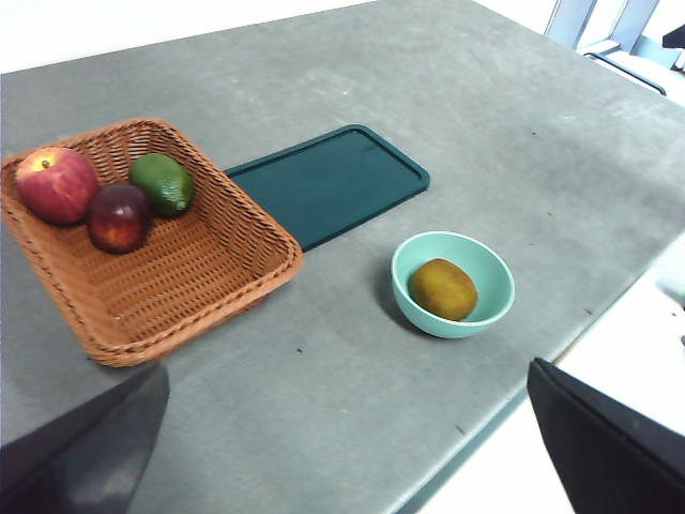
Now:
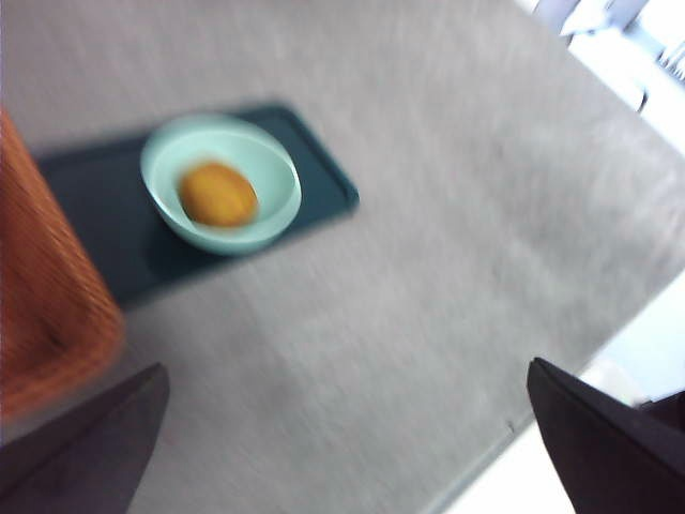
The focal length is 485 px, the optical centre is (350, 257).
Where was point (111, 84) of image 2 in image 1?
[240, 131]
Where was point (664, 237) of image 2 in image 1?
out of view
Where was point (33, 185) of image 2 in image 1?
[225, 179]
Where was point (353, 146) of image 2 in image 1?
[416, 145]
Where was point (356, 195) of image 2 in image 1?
[428, 174]
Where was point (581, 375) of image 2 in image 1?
[640, 276]
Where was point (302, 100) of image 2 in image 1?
[371, 121]
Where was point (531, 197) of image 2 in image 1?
[568, 160]
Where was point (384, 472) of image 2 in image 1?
[494, 346]
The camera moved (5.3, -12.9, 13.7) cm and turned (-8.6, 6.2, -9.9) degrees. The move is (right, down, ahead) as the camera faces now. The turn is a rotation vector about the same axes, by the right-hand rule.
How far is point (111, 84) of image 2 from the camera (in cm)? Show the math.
In image 1: (240, 131)
Lens distortion: small
Corrected for the turn = (240, 131) rotated by (8.6, -6.2, 9.9) degrees = (208, 21)
Parallax in x = 208 - 111 = 97 px
Pixels from centre = 208 - 350 = -142 px
Depth = (focal length * move right - pixels from centre * move ahead) / parallax = (485 * 5.3 - (-142) * 13.7) / 97 = (2570.5 - (-1945.4)) / 97 = 4515.9 / 97 = 46.6 cm
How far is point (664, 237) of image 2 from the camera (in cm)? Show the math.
In image 1: out of view, so can't triangulate
Depth by eye ≈ 64.5 cm
